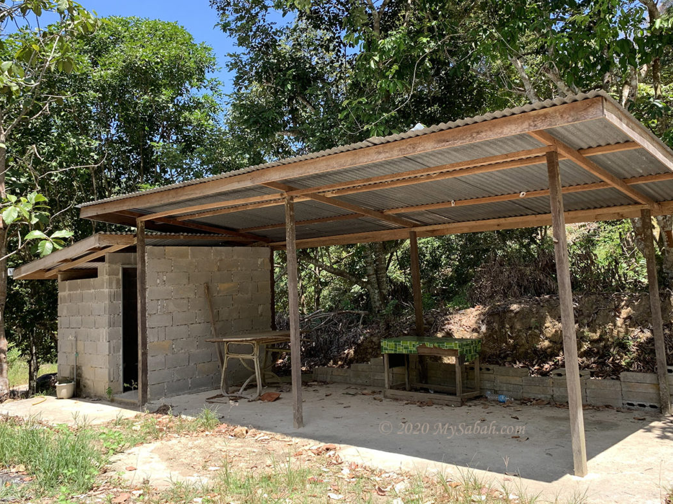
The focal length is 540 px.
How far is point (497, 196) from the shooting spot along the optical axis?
6113mm

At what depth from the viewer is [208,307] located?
27.2 ft

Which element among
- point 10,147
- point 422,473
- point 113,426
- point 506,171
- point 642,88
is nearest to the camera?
point 422,473

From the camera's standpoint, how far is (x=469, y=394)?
267 inches

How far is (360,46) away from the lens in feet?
31.2

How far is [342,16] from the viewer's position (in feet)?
33.7

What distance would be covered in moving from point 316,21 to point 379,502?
9062 mm

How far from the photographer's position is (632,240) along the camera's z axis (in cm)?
986

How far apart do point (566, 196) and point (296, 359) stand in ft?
11.5

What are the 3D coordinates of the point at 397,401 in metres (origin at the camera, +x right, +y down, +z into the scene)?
(0.79, 1.92, 6.97)

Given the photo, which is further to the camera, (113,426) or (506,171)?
(113,426)

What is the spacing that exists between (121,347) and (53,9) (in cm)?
466

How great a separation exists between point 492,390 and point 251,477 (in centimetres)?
395

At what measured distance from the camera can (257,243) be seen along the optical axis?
926cm

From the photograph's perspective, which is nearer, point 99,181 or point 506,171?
point 506,171

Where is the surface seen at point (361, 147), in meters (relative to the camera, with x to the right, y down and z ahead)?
(0.21, -0.87, 4.57)

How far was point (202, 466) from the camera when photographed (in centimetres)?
460

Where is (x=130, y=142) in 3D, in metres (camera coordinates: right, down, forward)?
(-4.43, -2.36, 11.80)

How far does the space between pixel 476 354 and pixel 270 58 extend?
6.95 meters

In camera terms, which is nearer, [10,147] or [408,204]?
[408,204]

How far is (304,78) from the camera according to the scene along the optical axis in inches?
407

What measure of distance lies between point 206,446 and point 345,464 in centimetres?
150

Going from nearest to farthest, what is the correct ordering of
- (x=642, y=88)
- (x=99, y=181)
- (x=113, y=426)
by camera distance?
(x=113, y=426) < (x=642, y=88) < (x=99, y=181)
